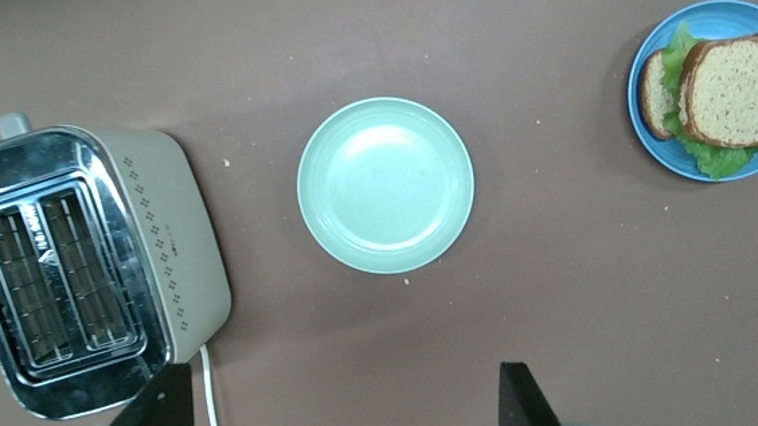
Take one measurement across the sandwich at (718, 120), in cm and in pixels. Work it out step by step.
Real size ≈ 14.8 cm
Opposite edges: (713, 176), (726, 39)
Size in the image = √((726 - 713)² + (176 - 39)²) = 138 px
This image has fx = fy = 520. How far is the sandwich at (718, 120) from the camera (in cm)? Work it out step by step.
Depth = focal length × real size / size in the image = 520 × 14.8 / 138 = 55.8 cm
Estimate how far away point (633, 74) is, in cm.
57.8
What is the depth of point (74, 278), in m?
0.449
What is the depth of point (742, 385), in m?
0.609
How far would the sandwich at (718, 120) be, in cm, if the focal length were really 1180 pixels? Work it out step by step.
Depth = focal length × real size / size in the image = 1180 × 14.8 / 138 = 126.6 cm
